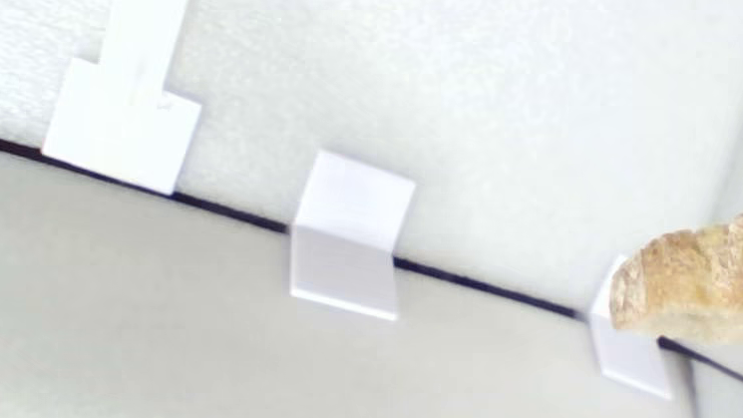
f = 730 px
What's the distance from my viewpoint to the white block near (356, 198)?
0.513 m
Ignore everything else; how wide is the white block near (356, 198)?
0.071 m
